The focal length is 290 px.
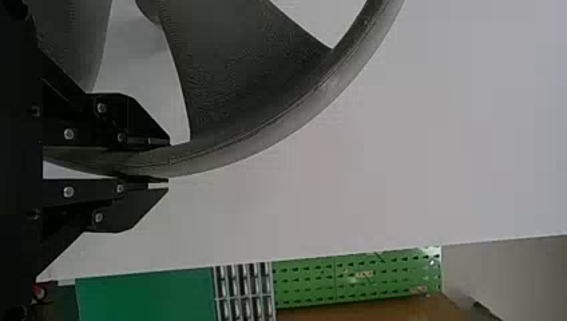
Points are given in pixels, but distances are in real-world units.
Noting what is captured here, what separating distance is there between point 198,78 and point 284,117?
5.7 centimetres

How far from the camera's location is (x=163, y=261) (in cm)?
34.9

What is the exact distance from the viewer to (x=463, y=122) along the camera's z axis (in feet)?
1.159

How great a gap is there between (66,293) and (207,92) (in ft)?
1.203

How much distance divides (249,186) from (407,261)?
1205 mm

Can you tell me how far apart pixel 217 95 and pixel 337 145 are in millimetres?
225

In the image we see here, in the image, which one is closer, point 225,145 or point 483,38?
point 225,145

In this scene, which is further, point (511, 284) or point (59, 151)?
point (511, 284)

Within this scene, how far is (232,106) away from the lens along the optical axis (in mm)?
145

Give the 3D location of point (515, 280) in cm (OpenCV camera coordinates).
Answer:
(121.6, 61.8, 150.6)

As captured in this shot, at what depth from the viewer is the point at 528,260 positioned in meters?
1.504

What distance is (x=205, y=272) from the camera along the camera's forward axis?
0.990 metres

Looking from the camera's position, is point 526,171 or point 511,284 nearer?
point 526,171

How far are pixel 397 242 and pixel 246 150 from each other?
303 millimetres

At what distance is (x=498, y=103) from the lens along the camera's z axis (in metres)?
0.354

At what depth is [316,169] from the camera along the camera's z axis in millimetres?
350

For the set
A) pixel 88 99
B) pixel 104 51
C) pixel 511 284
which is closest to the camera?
pixel 88 99

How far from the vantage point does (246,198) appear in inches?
13.72

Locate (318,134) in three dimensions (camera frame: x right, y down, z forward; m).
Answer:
(0.041, -0.035, 0.347)

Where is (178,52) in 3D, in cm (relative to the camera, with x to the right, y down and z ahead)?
(-5.4, -5.6, 14.5)

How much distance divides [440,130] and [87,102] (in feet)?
1.184

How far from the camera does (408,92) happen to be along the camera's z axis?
1.142 feet

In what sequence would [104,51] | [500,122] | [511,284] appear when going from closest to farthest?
[104,51]
[500,122]
[511,284]
